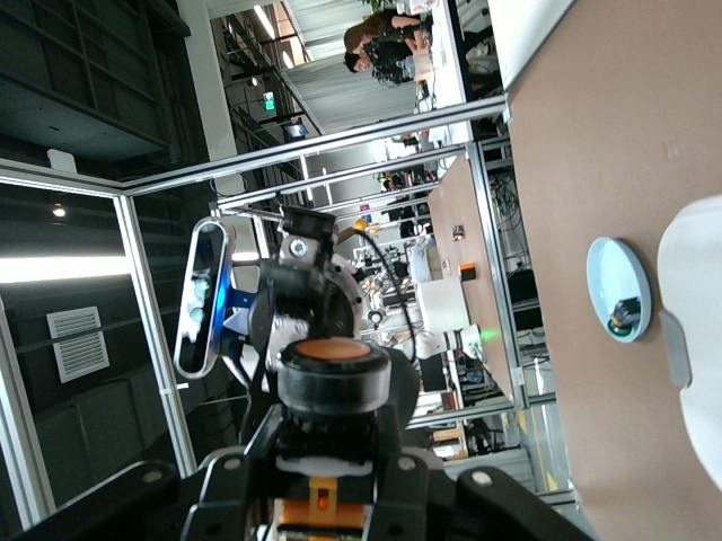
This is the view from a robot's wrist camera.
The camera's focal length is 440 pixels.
depth at the round cap near (333, 353) = 15 cm
camera-to-spot at pixel (636, 496) distance = 86 cm
camera-nearest of the spot at pixel (556, 365) and the spot at pixel (579, 287) = The spot at pixel (579, 287)
the spot at pixel (313, 139) depth = 126 cm
deeper object, the spot at pixel (646, 61) vs the spot at pixel (474, 257) = The spot at pixel (474, 257)
